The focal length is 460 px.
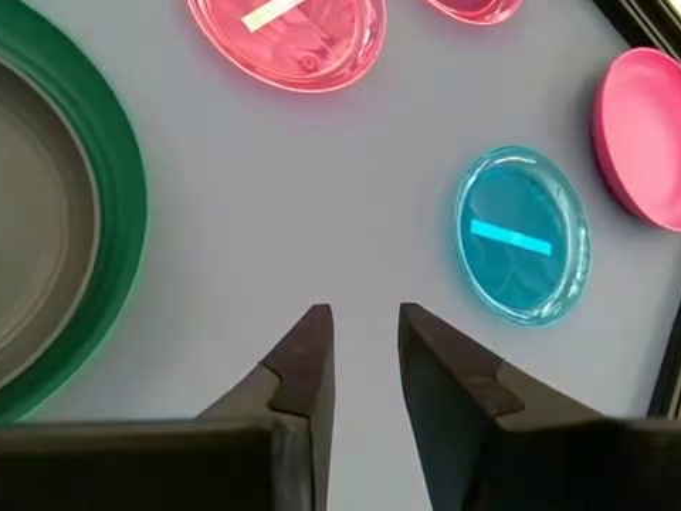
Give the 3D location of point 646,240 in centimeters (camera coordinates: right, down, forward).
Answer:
(32.2, -1.6, 50.2)

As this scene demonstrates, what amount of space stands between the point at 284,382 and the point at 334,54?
340mm

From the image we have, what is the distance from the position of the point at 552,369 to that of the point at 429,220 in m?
0.17

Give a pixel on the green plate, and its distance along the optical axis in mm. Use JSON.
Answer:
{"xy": [129, 213], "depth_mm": 260}

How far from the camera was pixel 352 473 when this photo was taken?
316mm

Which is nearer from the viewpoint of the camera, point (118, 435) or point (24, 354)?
point (118, 435)

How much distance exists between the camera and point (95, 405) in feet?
0.83

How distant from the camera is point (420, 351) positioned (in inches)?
3.40

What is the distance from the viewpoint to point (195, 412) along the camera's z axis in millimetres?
276

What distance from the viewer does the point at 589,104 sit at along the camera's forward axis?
0.50 m

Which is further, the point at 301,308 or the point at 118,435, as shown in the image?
the point at 301,308

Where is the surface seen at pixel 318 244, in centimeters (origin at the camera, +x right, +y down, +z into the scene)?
(-1.6, -0.8, 33.1)

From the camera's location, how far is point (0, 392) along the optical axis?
8.71 inches

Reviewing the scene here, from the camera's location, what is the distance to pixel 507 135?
17.14 inches

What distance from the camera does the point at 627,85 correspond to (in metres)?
0.52

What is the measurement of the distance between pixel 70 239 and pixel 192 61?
14.5 centimetres

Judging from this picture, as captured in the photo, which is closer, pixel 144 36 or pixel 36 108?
pixel 36 108

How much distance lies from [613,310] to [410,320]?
44.6cm
